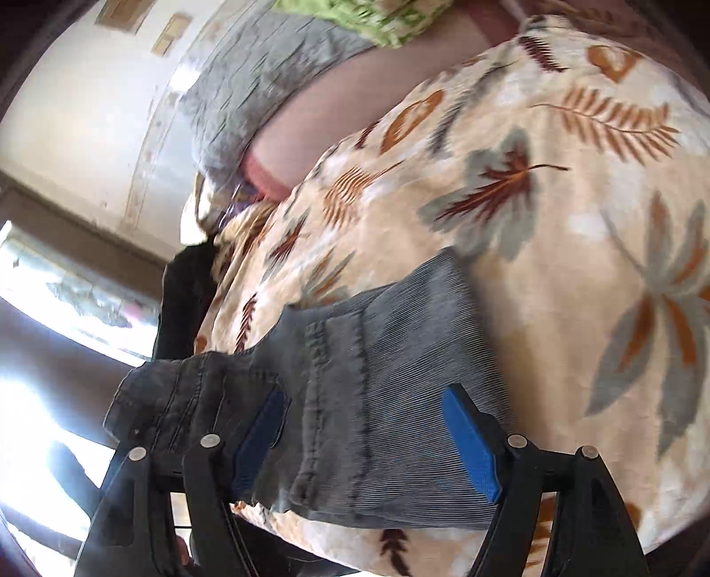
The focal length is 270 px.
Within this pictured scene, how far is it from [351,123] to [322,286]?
0.42 meters

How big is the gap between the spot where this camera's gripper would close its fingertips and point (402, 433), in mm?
68

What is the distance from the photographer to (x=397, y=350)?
0.20 meters

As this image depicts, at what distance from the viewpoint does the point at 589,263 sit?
0.418 ft

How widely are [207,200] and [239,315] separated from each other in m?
0.45

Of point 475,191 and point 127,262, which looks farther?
point 127,262

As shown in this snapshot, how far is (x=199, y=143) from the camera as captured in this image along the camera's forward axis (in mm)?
553

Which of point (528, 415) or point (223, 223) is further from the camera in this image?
point (223, 223)

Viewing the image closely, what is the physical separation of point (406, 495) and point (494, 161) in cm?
29.3

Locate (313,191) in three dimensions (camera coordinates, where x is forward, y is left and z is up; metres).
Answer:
(0.496, 0.092, 0.240)

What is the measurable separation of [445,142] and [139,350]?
1392 mm

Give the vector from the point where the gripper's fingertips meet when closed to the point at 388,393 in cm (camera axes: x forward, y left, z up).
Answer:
(6.2, -2.0, -2.2)

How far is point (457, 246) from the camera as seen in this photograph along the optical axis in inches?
8.53

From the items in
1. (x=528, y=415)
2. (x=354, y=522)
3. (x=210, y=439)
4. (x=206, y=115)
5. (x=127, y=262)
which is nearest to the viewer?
(x=210, y=439)

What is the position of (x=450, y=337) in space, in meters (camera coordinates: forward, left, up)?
(0.171, -0.059, -0.016)

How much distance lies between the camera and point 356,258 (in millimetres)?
316

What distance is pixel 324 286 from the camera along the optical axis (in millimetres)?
342

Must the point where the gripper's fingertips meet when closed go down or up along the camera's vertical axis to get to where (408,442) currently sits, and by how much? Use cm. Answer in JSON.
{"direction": "down", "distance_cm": 5.0}

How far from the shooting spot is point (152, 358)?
0.58 metres

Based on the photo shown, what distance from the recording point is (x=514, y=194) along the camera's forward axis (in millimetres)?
188

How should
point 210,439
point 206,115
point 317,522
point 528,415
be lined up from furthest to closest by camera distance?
point 206,115 → point 317,522 → point 528,415 → point 210,439

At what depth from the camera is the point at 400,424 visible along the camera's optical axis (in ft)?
0.57

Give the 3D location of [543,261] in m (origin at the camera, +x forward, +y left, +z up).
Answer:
(0.155, -0.127, 0.035)

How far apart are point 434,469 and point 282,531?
0.23 metres

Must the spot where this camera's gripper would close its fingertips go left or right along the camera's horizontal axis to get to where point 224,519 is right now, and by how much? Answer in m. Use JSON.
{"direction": "left", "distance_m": 0.032}

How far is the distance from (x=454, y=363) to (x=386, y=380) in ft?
0.18
